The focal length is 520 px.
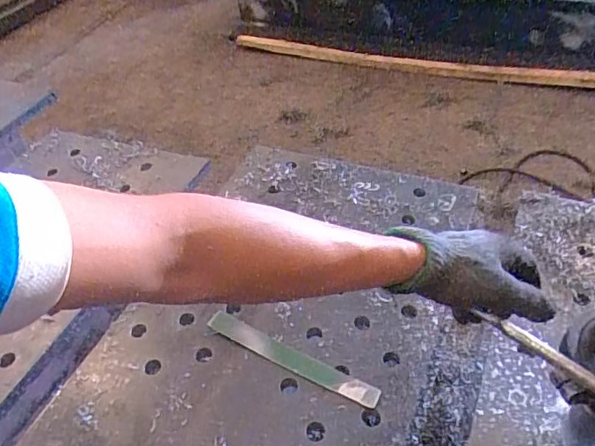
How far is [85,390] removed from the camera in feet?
2.485

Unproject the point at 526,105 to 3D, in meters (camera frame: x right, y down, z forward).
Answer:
(1.090, -0.560, 2.477)

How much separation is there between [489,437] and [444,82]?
86.02 inches

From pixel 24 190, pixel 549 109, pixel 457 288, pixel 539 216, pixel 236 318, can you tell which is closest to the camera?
pixel 24 190

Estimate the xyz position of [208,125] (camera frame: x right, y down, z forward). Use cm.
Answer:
(-47.7, -52.7, 279.0)

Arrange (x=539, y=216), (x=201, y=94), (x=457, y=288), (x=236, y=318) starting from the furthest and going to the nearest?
(x=201, y=94)
(x=539, y=216)
(x=236, y=318)
(x=457, y=288)

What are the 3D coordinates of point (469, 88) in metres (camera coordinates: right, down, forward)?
(0.837, -0.656, 2.526)

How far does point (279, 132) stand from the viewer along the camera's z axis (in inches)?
104.03

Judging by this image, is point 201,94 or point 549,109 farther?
point 201,94

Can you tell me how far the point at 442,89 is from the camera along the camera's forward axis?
2527 mm

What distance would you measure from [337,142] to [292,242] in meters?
2.218

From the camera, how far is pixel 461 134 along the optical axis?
98.25 inches

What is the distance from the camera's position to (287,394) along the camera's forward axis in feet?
2.361

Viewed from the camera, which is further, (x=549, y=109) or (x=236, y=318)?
(x=549, y=109)

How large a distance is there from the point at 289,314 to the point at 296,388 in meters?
0.123

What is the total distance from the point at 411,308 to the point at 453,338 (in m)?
0.076

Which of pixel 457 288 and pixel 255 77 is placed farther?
pixel 255 77

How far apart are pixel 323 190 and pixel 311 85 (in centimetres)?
195.0

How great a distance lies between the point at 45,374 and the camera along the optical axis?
1.102m

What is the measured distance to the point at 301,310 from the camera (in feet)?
2.672

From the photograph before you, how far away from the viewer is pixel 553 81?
2469 mm

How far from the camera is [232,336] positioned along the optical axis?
0.790 metres

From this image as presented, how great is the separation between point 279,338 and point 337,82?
211.3 cm
